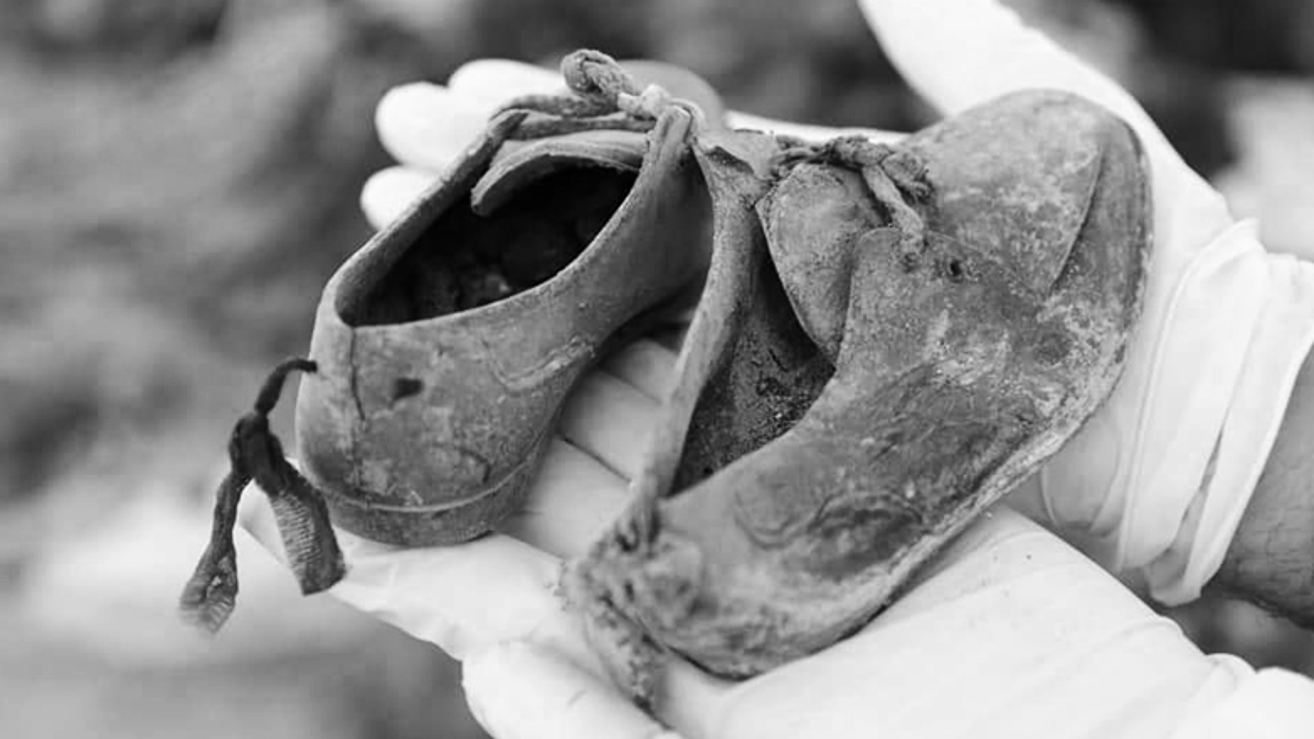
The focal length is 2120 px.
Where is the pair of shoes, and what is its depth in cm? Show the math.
Pixel: (776, 364)
Edges: (238, 445), (1139, 270)
Size in pixels = sqrt((1139 - 238)**2 + (445 - 270)**2) = 918 px
Actual size ~ 17.0 cm
Distance = focal length * actual size / size in pixels = 2120 * 17.0 / 918 = 39.3 cm
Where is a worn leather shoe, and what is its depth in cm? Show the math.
Pixel: (909, 394)
Edges: (621, 677), (1111, 116)
Size in pixels = sqrt((1111 - 621)**2 + (677 - 116)**2) = 745 px
Actual size ~ 13.7 cm
Distance = focal length * actual size / size in pixels = 2120 * 13.7 / 745 = 39.0 cm
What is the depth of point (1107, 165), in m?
0.429
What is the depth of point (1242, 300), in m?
0.420
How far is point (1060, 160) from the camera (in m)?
0.426
